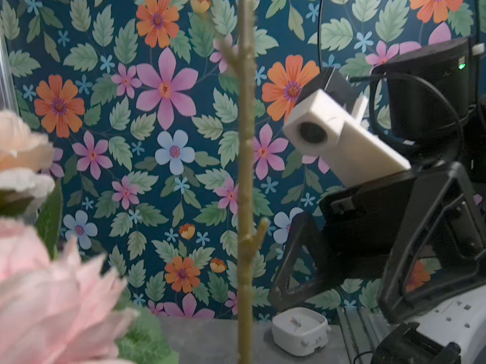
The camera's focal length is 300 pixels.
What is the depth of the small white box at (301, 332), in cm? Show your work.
Physical size ~ 10.2 cm
Opposite edges: (271, 332), (328, 332)
Size in the image = 328 - 271 = 57 px
Depth = focal length * physical size / size in the image = 300 * 10.2 / 57 = 53.7 cm
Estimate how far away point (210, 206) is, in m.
0.671
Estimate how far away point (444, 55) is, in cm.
21.9
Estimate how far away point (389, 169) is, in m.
0.214
